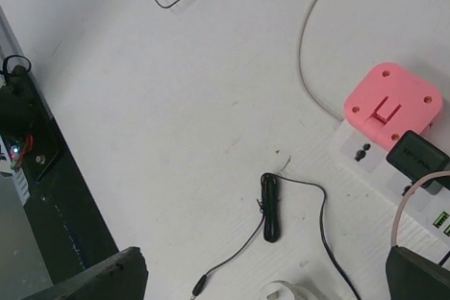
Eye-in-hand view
Give a pixel on a black plug, and its distance along the optical axis in inches. (418, 156), 10.6 inches
The pink adapter @ (392, 107) sideways from the fingers: how far? Use inches. The left-right offset of the pink adapter @ (392, 107) with respect to the end effector is 3.7 inches right.
